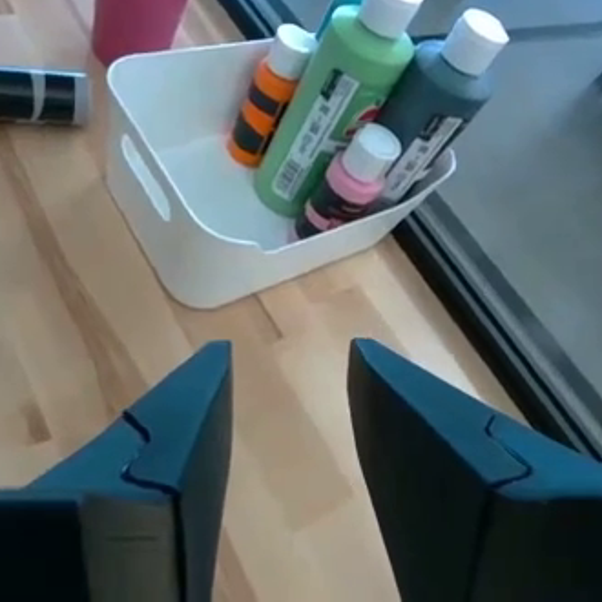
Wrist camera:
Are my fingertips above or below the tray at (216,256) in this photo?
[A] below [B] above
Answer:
[A]
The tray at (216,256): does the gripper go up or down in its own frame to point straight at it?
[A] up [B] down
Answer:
[B]
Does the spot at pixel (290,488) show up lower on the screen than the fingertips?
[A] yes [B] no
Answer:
[A]
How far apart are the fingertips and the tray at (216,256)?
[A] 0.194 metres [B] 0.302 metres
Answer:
[A]
